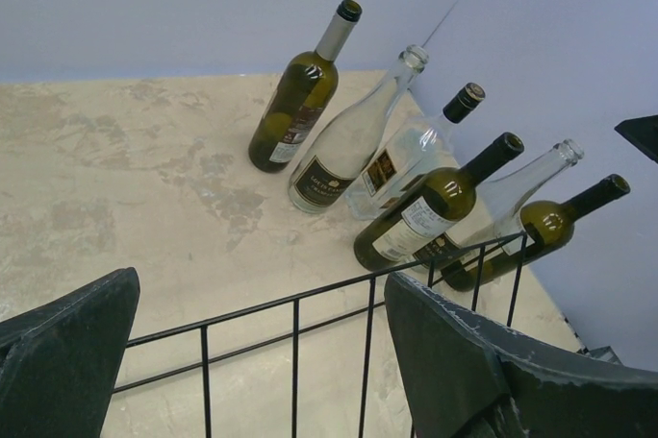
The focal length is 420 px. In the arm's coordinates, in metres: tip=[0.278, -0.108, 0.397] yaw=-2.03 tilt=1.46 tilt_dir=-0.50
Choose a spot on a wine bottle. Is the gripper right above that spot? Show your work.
Wine bottle: pixel (340, 154)
Spot straight below the gripper: (148, 424)
Error right in the picture ≈ 0.180 m
Error up in the picture ≈ 0.323 m
Picture right, in the arm's axes = (cos(yaw), sin(yaw)) = (cos(-2.03), sin(-2.03)) = (-0.443, -0.896)
Picture up, in the arm's axes = (-sin(yaw), cos(yaw)) = (0.896, -0.443)
Move = error right * picture right + error up * picture up = 0.180 * (-0.443, -0.896) + 0.323 * (0.896, -0.443) = (0.210, -0.304) m
Target = tip + move = (0.278, -0.108) + (0.210, -0.304) = (0.488, -0.412) m
Length of the move = sqrt(0.210^2 + (-0.304)^2) = 0.369 m
Lined up (within 0.02 m)? 0.369 >= 0.02, so no
